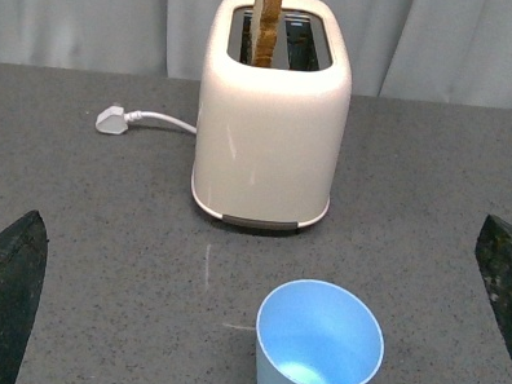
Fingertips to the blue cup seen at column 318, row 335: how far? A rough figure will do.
The gap is 298 mm.
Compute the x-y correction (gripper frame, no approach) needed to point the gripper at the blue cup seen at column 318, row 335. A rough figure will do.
It's 67 mm right and 238 mm down.
